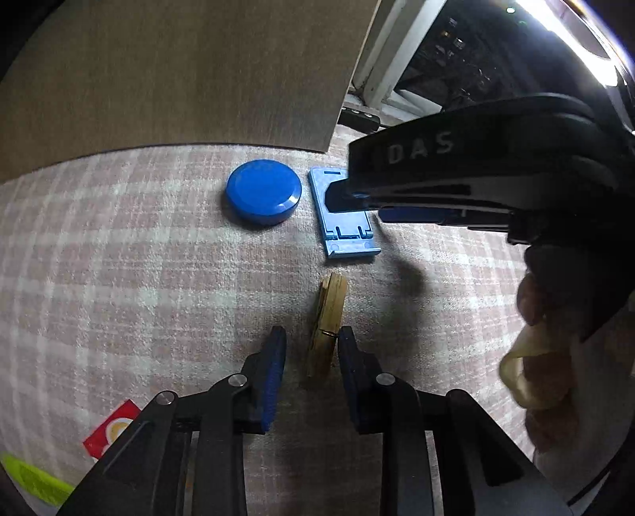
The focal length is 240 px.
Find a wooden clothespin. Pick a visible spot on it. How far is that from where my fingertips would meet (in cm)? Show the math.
Where the fingertips would meet: at (313, 331), depth ≈ 13.1 cm
Wooden clothespin: at (328, 318), depth ≈ 12.0 cm
Forward = object depth − fingertip depth = 12.0 − 13.1 = -1.1 cm
Right of the fingertips ≈ 0.8 cm
Down from the fingertips ≈ -0.9 cm
Total distance = √(forward² + right² + down²) = √((-1.1)² + 0.8² + (-0.9)²) = 1.6 cm
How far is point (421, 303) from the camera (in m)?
0.146
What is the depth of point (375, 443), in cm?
10.7
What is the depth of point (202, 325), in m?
0.113
